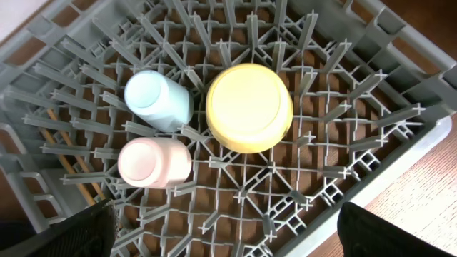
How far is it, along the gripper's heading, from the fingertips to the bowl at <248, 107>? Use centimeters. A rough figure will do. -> About 19 cm along the axis.
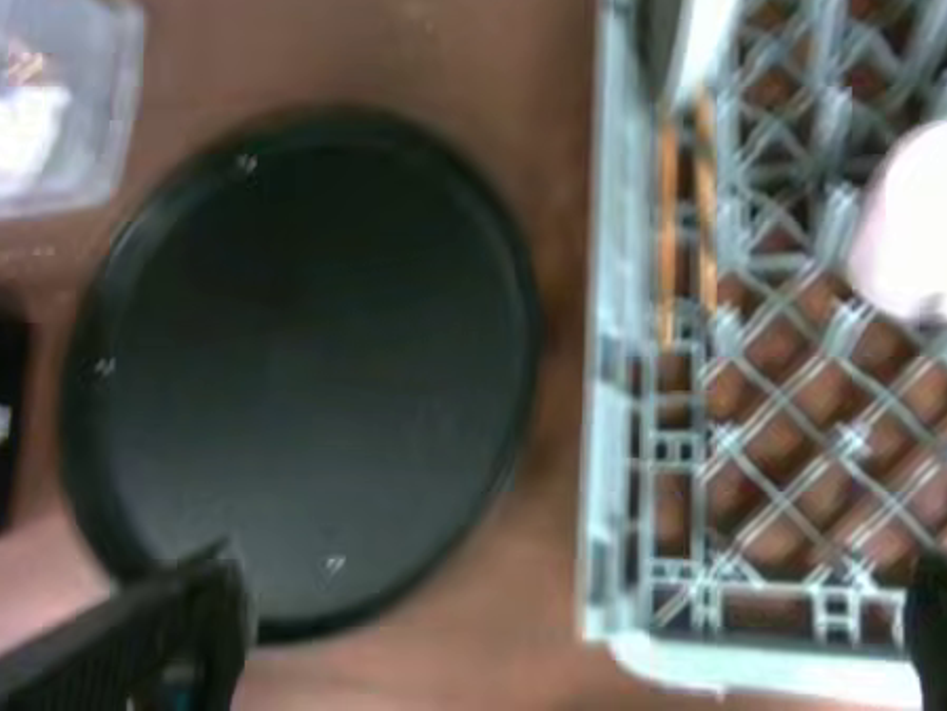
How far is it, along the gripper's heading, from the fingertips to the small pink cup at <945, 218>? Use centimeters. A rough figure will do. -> About 20 cm along the axis.
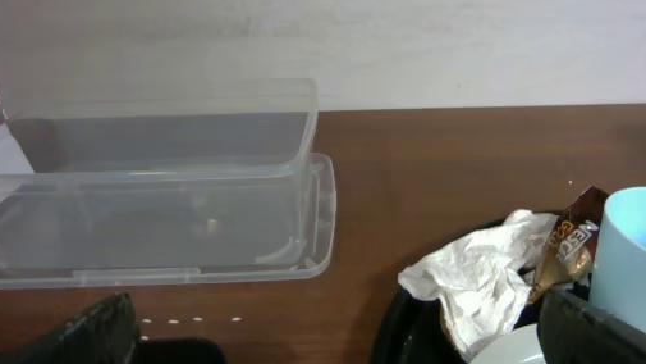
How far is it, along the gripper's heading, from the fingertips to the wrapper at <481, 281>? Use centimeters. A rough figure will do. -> About 14 cm along the axis.
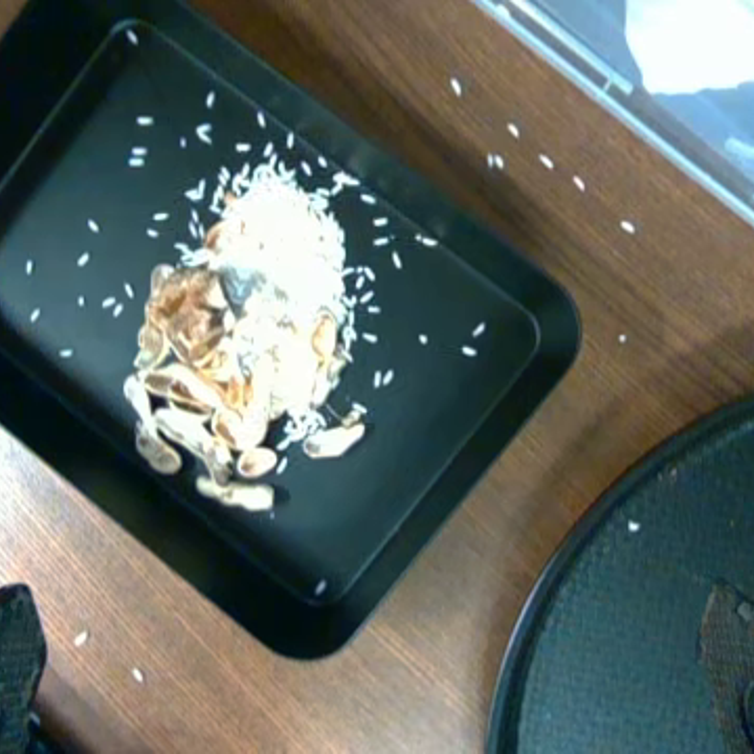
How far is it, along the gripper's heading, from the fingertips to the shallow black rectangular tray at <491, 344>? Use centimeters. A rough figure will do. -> About 21 cm along the axis.
